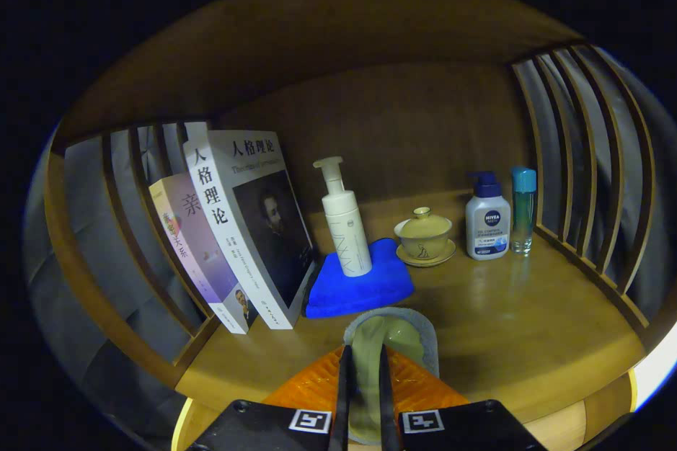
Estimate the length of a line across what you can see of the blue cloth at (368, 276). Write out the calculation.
Actual size ≈ 12.4 cm
Edge pixels: (310, 293), (405, 266)
Size in the image = √((405 − 310)² + (293 − 266)²) = 99 px
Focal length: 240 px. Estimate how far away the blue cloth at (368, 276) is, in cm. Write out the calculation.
Distance from the camera = focal length × actual size / size in the image = 240 × 12.4 / 99 = 30.1 cm
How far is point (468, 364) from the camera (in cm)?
17.4
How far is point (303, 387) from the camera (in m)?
0.089
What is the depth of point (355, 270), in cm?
30.7
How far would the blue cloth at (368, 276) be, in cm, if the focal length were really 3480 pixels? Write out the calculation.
Distance from the camera = focal length × actual size / size in the image = 3480 × 12.4 / 99 = 435.9 cm
